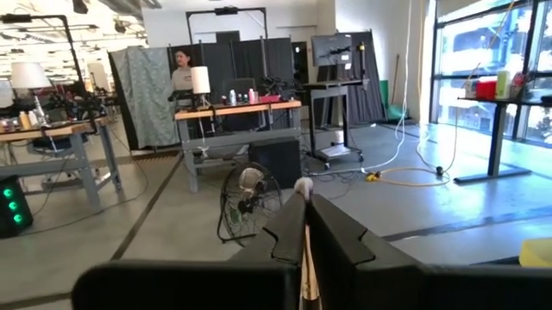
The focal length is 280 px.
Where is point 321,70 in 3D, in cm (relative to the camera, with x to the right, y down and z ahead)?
(47.3, -97.4, 309.4)

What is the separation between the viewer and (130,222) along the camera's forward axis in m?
2.357

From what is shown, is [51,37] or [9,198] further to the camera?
[51,37]

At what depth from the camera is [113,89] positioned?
4.507m

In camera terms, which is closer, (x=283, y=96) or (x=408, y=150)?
(x=283, y=96)

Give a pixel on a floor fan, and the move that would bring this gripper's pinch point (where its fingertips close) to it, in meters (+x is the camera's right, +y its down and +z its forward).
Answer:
[247, 197], offset (-0.199, 0.226, 1.613)

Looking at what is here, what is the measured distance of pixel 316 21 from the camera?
521.1 centimetres

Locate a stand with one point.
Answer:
(319,120)

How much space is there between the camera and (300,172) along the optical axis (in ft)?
9.004

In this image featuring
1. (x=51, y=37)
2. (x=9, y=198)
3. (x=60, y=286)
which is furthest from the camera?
(x=51, y=37)

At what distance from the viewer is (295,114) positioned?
284.6cm

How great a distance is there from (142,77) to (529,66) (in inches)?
203.37

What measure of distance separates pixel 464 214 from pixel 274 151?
1.615 metres

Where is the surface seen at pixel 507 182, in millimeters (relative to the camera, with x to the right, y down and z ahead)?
(2064, 219, 2489)

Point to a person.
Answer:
[184, 64]

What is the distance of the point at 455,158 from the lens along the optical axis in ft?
10.310

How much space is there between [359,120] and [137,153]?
391.0cm

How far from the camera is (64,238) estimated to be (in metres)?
2.186

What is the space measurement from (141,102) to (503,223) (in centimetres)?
468.4

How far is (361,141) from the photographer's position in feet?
13.789
